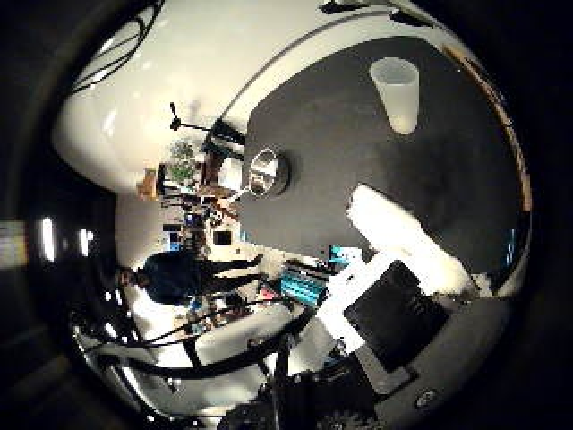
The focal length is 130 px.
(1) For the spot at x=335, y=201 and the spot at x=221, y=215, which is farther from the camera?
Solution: The spot at x=221, y=215
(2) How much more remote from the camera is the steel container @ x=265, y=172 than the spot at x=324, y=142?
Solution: 0.182 m
